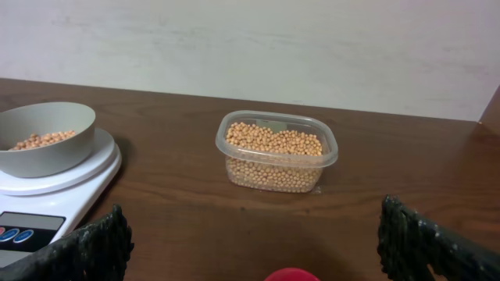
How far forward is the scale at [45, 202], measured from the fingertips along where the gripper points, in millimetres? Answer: 148 millimetres
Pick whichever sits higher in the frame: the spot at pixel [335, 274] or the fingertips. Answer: the fingertips
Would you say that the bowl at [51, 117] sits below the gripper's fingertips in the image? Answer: no
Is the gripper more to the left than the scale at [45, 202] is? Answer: no
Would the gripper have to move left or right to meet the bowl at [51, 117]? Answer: left
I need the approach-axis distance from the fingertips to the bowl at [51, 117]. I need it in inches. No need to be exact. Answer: 10 inches
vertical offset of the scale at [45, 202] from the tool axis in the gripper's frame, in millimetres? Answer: down 106 millimetres
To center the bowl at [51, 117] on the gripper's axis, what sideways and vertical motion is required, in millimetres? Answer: left 269 millimetres, down 44 millimetres
